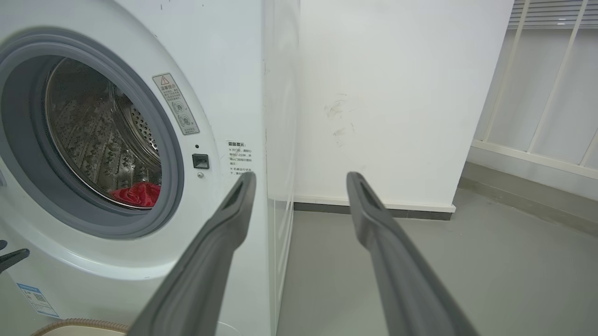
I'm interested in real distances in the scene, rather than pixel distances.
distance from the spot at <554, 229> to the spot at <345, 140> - 39.8 inches
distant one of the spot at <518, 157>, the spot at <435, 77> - the spot at <518, 157>
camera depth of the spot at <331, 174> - 38.9 inches
